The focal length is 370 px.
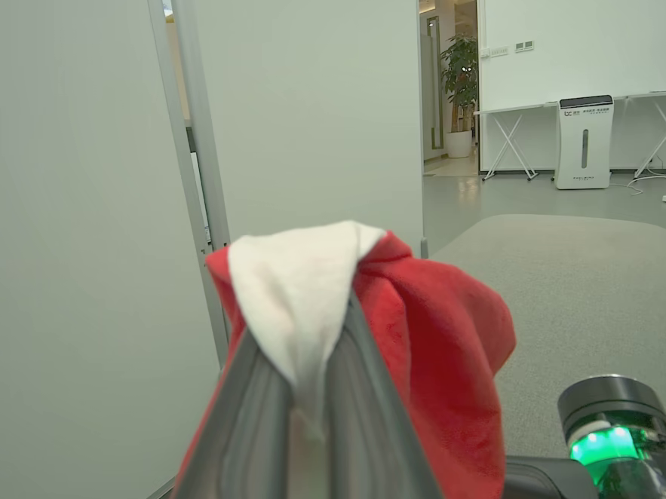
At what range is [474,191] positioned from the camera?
11.091ft

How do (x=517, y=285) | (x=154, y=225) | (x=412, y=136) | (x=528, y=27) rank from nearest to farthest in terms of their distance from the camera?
(x=154, y=225) → (x=517, y=285) → (x=412, y=136) → (x=528, y=27)

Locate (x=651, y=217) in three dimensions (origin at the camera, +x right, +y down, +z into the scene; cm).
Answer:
(187.5, -19.0, 229.2)

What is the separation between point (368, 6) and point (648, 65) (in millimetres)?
3005

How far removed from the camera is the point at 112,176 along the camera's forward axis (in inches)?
21.86

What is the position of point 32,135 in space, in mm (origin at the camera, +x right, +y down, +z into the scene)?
(-416, -158, 457)

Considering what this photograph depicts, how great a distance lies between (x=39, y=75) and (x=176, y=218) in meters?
0.300

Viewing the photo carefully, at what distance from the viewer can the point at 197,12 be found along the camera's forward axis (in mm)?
632

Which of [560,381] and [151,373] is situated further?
[151,373]

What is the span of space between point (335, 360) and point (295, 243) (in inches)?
1.20

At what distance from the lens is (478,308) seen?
123 mm

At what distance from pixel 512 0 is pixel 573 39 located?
23.78 inches

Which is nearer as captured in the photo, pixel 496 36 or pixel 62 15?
pixel 62 15

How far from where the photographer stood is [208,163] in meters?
0.698

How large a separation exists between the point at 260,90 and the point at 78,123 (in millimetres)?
384

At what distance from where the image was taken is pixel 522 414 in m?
0.457

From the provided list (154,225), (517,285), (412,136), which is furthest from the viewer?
(412,136)

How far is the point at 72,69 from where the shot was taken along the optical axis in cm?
48.6

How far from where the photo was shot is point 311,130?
919 mm

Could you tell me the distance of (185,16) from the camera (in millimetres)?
610

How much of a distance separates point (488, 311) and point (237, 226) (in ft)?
2.296

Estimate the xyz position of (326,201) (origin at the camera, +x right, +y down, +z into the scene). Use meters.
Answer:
(-0.018, -0.130, 1.006)

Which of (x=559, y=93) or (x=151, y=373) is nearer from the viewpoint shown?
(x=151, y=373)
